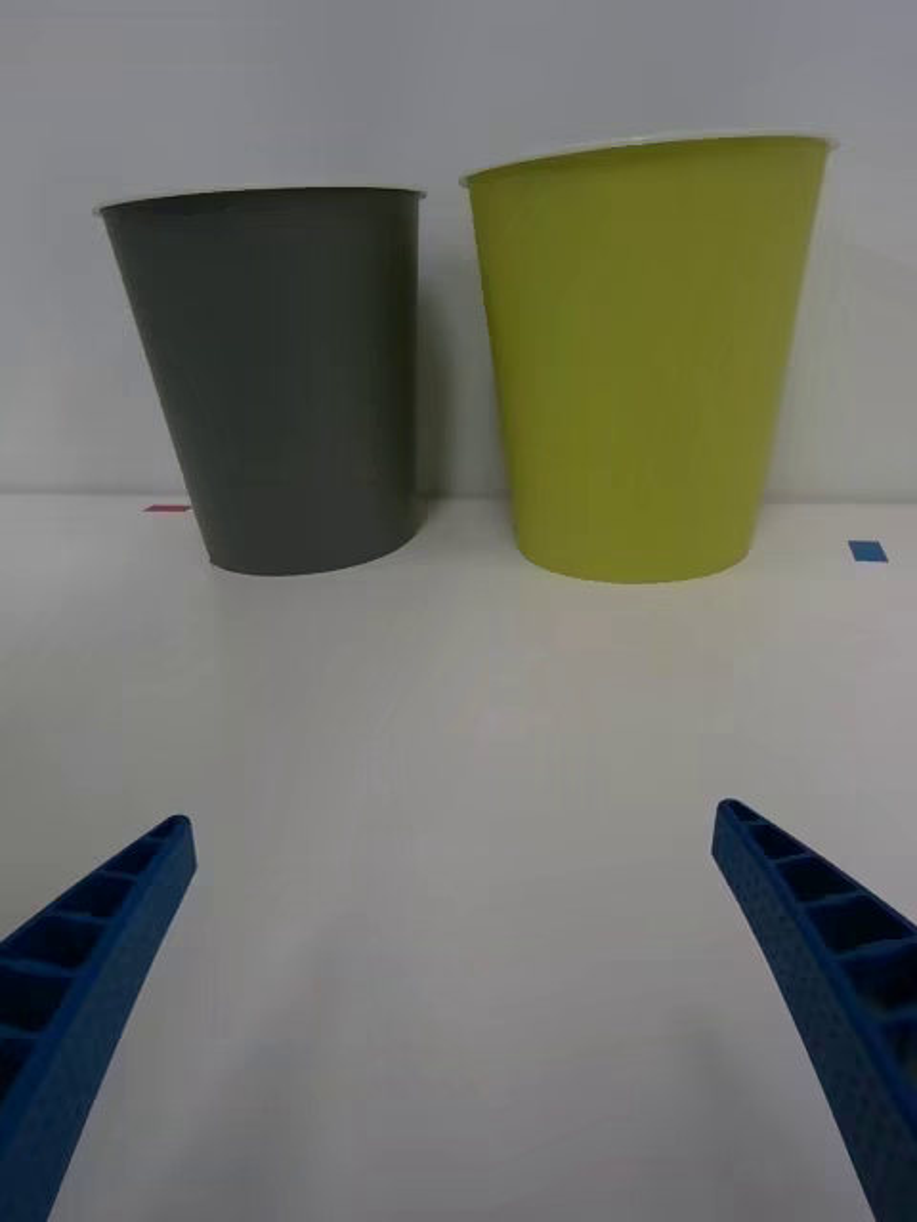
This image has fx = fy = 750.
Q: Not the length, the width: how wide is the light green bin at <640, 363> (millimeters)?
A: 168 mm
